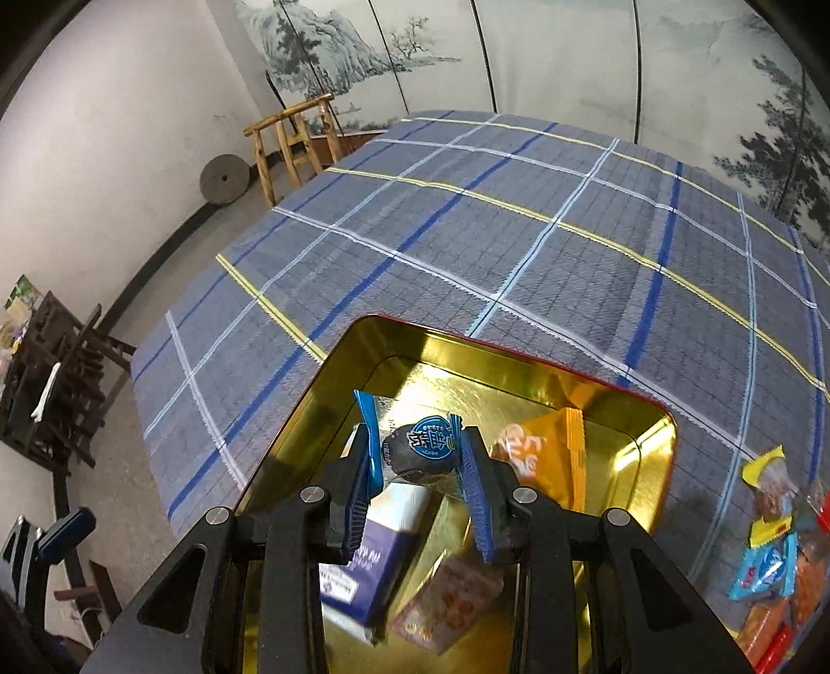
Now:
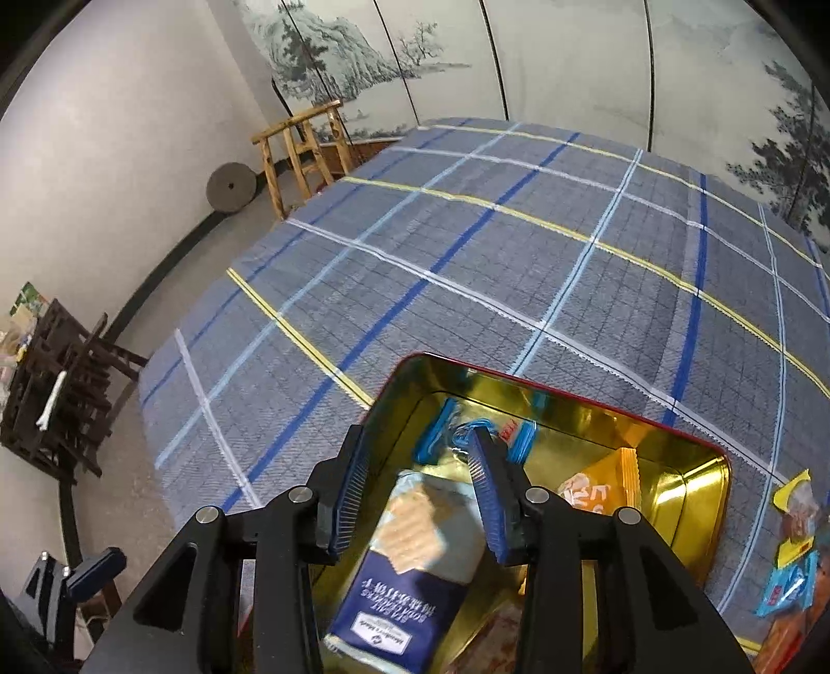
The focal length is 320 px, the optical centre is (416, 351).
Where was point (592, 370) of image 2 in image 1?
[543, 337]
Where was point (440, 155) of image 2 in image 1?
[419, 146]
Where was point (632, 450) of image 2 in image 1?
[577, 411]
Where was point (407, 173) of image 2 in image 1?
[387, 162]
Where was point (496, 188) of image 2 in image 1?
[467, 175]
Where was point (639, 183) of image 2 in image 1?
[611, 169]
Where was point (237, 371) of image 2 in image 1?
[221, 345]
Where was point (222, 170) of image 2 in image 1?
[215, 162]
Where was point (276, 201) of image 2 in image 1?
[268, 193]
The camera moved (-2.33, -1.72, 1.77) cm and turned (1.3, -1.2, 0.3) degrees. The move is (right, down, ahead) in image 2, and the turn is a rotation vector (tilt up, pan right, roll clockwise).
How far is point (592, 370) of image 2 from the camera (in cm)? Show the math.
Match in image 1: (543, 337)
Lens distortion: too large to triangulate
Depth by eye ≈ 18.0 cm
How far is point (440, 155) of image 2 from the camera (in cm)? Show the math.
Match in image 1: (419, 146)
Lens distortion: too large to triangulate
Depth by eye ≈ 40.0 cm
